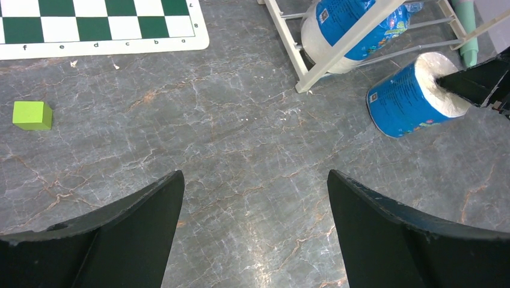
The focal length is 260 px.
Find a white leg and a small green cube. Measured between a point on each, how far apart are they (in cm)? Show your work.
White leg: at (365, 28), depth ≈ 27.9 cm
Small green cube: at (32, 113), depth ≈ 27.1 cm
Difference in the image plane ≈ 36.5 cm
Depth difference = 27.9 - 27.1 = 0.8 cm
Total distance = sqrt(difference in the image plane^2 + depth difference^2) = sqrt(36.5^2 + 0.8^2) = 36.5 cm
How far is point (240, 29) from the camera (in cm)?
41.6
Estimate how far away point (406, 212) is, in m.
0.086
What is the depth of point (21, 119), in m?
0.267
